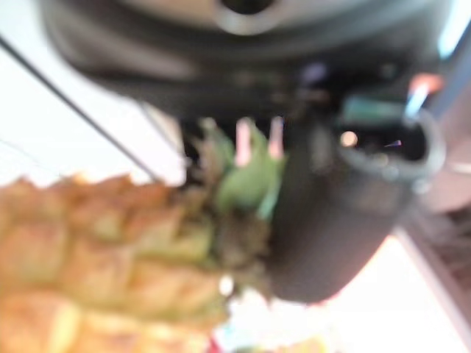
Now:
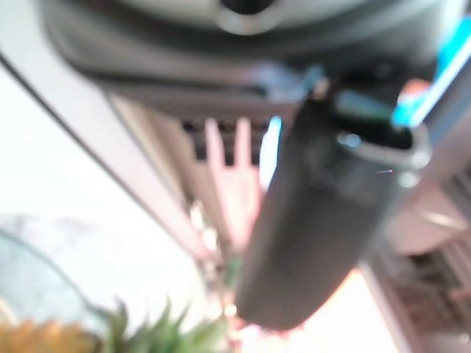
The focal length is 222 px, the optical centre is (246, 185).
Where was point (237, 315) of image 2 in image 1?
moved
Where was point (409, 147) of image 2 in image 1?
on the gripper
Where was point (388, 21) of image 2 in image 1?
on the gripper
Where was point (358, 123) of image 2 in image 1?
on the gripper
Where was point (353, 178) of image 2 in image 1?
on the gripper
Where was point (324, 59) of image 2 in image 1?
on the gripper
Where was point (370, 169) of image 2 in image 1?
on the gripper
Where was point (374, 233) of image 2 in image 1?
on the gripper
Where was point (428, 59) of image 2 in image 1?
on the gripper
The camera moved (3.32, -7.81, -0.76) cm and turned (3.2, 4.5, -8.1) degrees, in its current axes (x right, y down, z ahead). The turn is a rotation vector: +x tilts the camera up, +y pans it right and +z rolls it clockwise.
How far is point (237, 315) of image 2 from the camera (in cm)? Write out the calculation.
Same point in image 1: it moved, so can't triangulate
Estimated depth ≈ 8.5 cm
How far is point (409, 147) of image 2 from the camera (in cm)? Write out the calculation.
Same point in image 1: it moves with the camera, so can't triangulate
Estimated depth ≈ 4.6 cm
